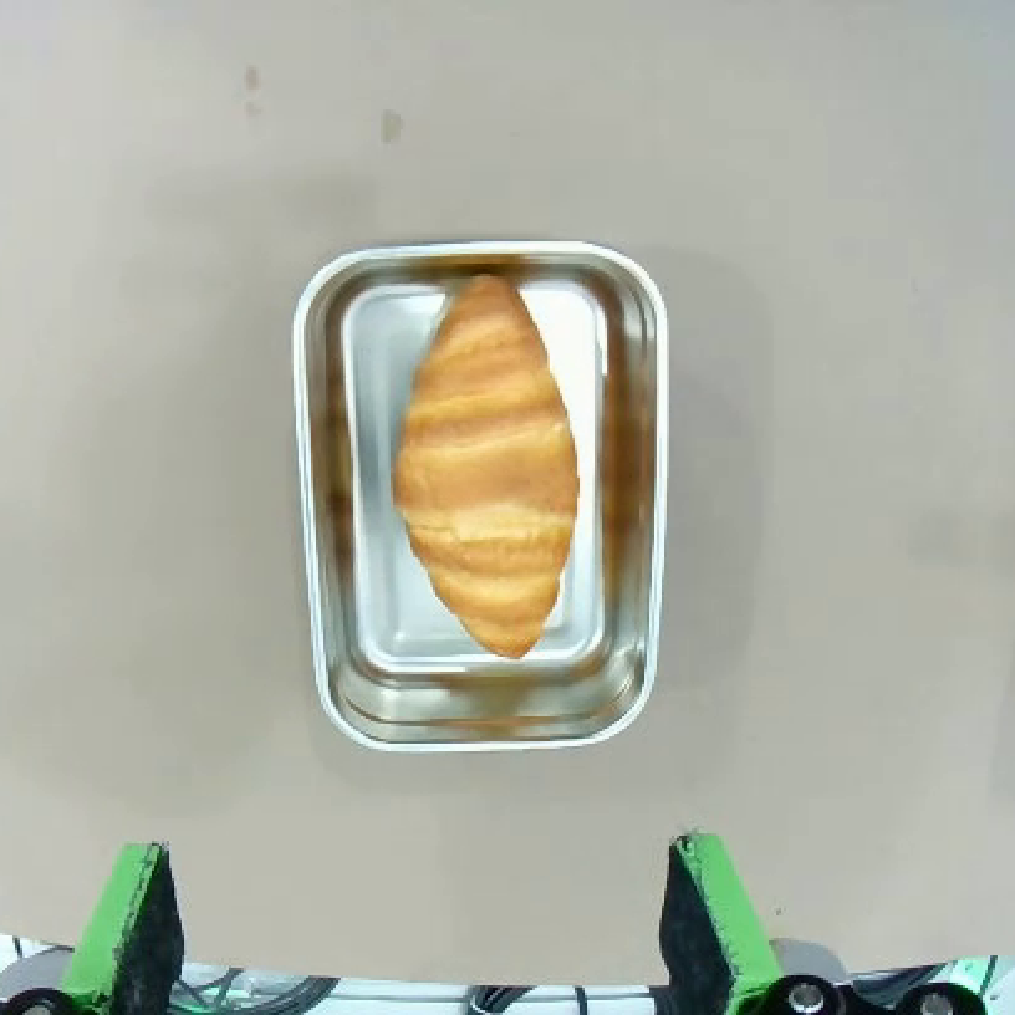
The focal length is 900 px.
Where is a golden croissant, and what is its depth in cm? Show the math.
Location: (486, 471)
Edge pixels: (461, 620), (520, 297)
Span in the image = sqrt((520 - 461)^2 + (620 - 297)^2) = 328 px
Physical span: about 12.4 cm
Distance = focal length * physical span / span in the image = 900 * 12.4 / 328 = 34.0 cm
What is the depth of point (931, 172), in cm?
30.3
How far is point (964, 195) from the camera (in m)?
0.305
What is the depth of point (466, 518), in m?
0.318
